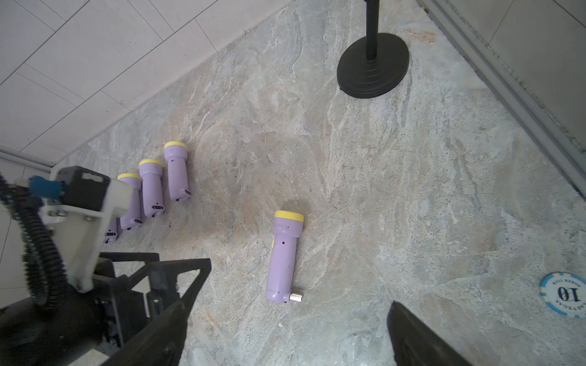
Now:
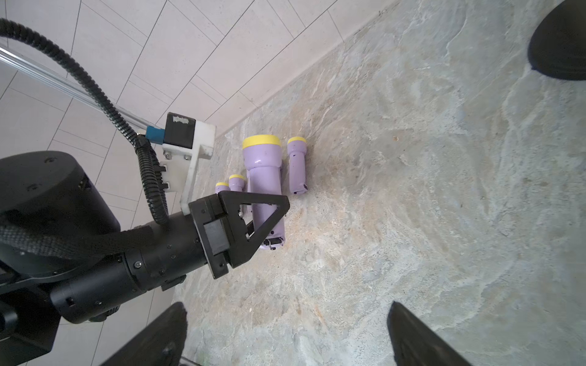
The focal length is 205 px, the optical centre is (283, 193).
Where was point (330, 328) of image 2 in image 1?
[222, 328]
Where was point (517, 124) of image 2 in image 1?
[336, 127]
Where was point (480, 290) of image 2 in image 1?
[326, 252]
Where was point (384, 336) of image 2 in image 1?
[267, 316]
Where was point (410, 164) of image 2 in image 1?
[275, 161]
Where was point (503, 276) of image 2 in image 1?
[337, 237]
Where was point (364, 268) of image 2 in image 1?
[248, 260]
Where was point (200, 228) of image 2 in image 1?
moved
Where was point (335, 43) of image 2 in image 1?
[210, 52]
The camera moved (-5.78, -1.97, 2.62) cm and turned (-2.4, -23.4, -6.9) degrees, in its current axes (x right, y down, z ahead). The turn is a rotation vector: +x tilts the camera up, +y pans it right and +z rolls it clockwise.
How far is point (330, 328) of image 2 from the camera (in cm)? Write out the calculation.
Same point in image 1: (222, 328)
Lens distortion: small, but non-square pixels can throw off triangulation
Depth by eye ≈ 34.2 cm
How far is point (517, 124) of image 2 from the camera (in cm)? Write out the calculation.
Same point in image 1: (336, 127)
Lens distortion: small
Without the rotation = (336, 127) rotated by (2.4, 23.4, 6.9) degrees = (456, 115)
Parallax in x = 456 − 517 = -61 px
Pixels from centre = 456 − 283 = 173 px
Depth = (focal length × move right − pixels from centre × move ahead) / parallax = (205 × (-5.78) − 173 × 2.62) / (-61) = (-1184.9 − 453.26) / (-61) = -1638.16 / (-61) = 26.9 cm
